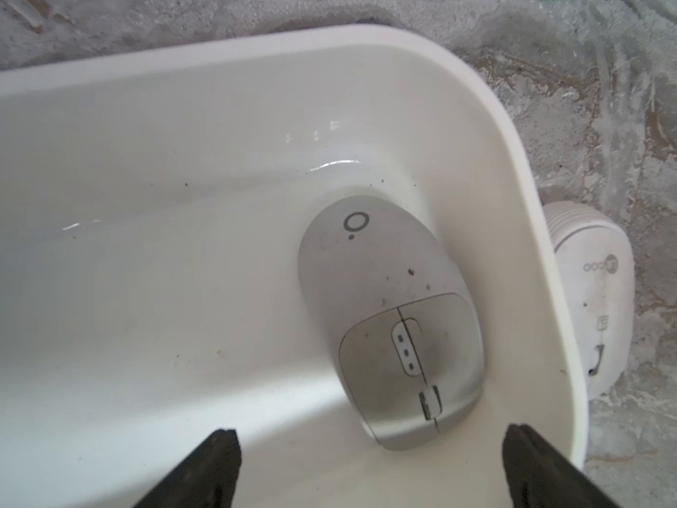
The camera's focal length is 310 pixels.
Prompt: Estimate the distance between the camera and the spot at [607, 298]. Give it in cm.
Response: ~13.7 cm

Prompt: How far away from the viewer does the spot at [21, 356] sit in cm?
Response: ~13.7 cm

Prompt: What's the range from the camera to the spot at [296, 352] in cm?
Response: ~14.8 cm

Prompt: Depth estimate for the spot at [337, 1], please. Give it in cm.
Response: ~15.9 cm

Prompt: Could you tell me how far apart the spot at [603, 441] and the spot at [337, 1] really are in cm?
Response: ~26.9 cm

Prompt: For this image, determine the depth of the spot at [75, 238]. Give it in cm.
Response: ~14.2 cm

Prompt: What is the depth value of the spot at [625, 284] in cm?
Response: ~14.0 cm

